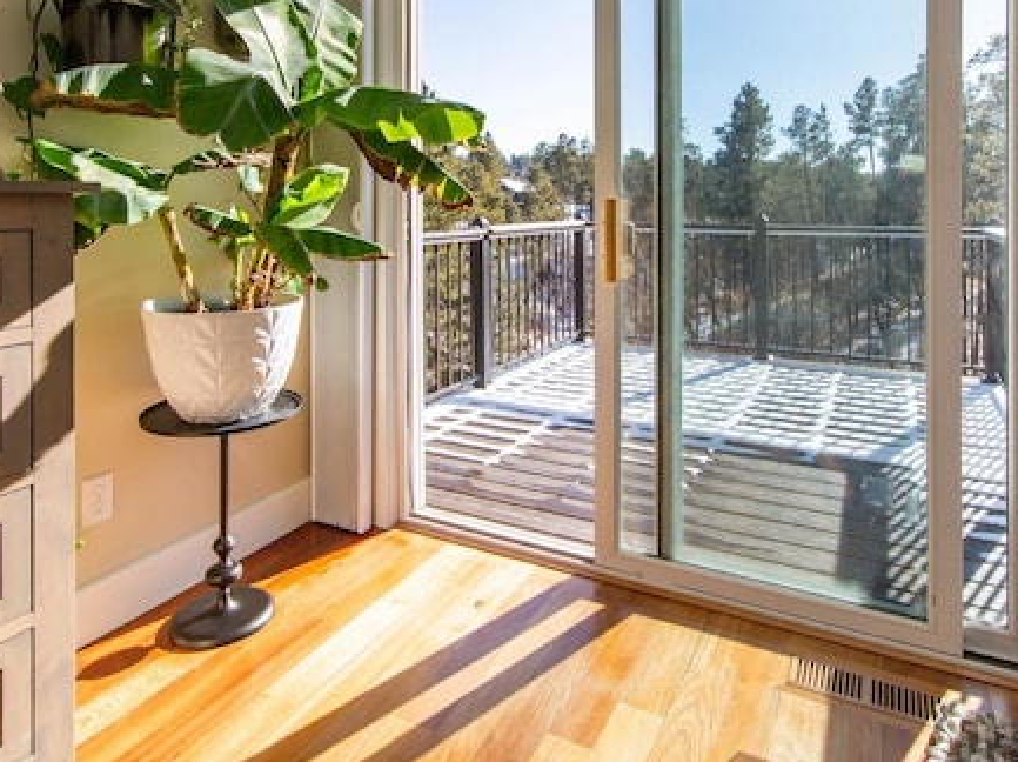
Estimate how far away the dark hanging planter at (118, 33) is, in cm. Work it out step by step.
Endpoints: (60, 33), (176, 30)
True span ~ 27.3 cm
Apparent span = sqrt((176 - 60)**2 + (33 - 30)**2) = 116 px
Focal length ~ 740 px
Distance = focal length * true span / apparent span = 740 * 27.3 / 116 = 174.2 cm
